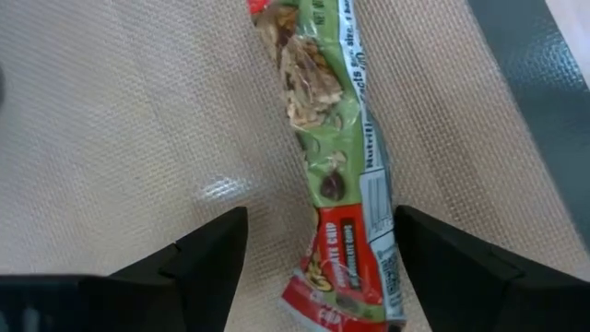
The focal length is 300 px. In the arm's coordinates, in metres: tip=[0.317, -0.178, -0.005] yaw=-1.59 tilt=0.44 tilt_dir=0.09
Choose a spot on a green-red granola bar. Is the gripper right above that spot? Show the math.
Green-red granola bar: at (336, 158)
Where the gripper would land: (324, 221)
Offset right in the picture ≈ 0.003 m
Offset up in the picture ≈ 0.019 m
Picture right, in the arm's axes = (cos(yaw), sin(yaw)) = (cos(-1.59), sin(-1.59)) = (-0.019, -1.000)
Picture up, in the arm's axes = (-sin(yaw), cos(yaw)) = (1.000, -0.019)
Move = offset right · picture right + offset up · picture up = 0.003 · (-0.019, -1.000) + 0.019 · (1.000, -0.019) = (0.019, -0.003) m
New position = tip + move = (0.317, -0.178) + (0.019, -0.003) = (0.336, -0.181) m
Distance to move = √(0.019² + (-0.003)²) = 0.019 m
Lined up (within 0.02 m)? 0.019 < 0.02, so yes
